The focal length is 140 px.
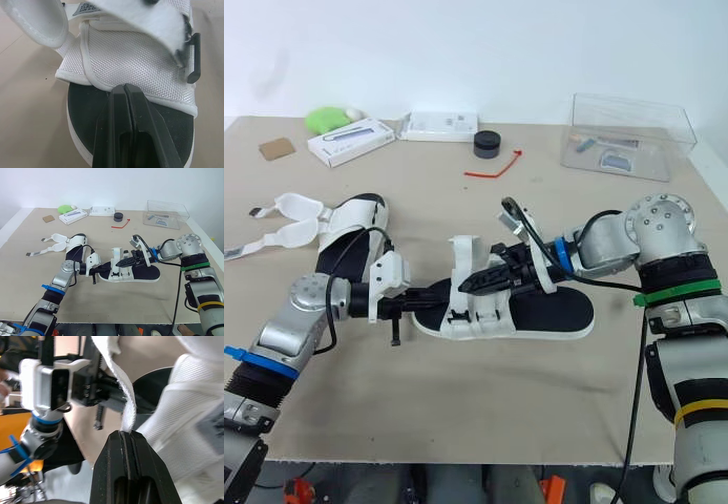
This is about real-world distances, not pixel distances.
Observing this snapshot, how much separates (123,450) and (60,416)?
23.2 cm

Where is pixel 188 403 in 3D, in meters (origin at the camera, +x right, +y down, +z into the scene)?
(0.053, -0.012, 0.094)

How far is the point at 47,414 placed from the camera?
253 millimetres

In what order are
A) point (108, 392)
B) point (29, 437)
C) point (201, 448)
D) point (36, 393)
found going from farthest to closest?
point (29, 437) > point (108, 392) > point (36, 393) > point (201, 448)

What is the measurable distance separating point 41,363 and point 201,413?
0.137 m

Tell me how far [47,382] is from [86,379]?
4.4 cm

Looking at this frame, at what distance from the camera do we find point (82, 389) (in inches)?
6.27

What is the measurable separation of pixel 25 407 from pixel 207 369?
0.525ft

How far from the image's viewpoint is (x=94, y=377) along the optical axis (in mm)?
157

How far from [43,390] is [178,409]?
11.5 centimetres

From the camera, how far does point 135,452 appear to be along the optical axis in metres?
0.067

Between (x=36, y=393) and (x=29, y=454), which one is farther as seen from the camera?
(x=29, y=454)

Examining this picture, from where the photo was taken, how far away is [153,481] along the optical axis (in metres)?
0.057

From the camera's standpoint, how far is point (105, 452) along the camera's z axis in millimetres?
70

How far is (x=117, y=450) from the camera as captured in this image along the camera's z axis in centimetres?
6.7

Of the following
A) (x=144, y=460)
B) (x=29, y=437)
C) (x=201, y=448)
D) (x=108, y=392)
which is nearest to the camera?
(x=144, y=460)

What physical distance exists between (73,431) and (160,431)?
0.346 meters

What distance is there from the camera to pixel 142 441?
74 millimetres

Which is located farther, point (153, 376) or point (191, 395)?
point (153, 376)

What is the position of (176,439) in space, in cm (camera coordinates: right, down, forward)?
(4.3, 1.2, 9.0)

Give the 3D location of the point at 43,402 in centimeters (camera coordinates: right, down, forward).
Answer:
(-6.5, -1.8, 13.0)

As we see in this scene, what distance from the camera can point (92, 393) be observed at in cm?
16.1

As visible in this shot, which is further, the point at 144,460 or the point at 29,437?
the point at 29,437
